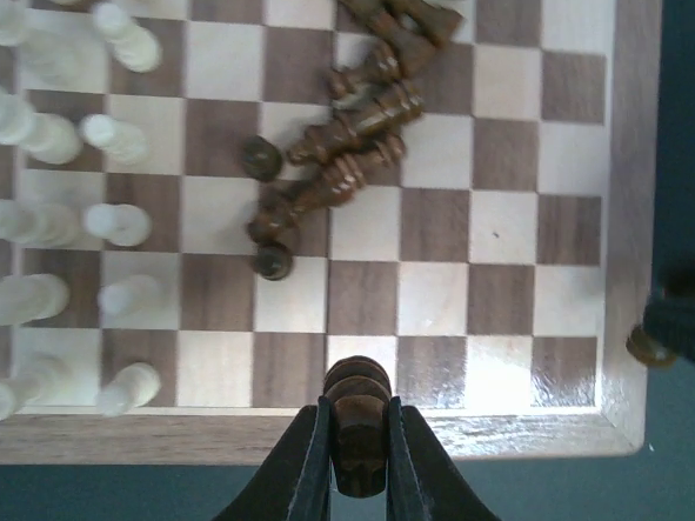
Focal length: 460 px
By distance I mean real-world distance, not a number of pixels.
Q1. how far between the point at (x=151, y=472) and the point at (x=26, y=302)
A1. Around 9.7 centimeters, point to point.

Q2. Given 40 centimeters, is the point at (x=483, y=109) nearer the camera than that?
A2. Yes

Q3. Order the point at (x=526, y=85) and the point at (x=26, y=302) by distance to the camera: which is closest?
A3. That would be the point at (x=26, y=302).

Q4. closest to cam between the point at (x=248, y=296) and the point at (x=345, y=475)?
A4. I'd say the point at (x=345, y=475).

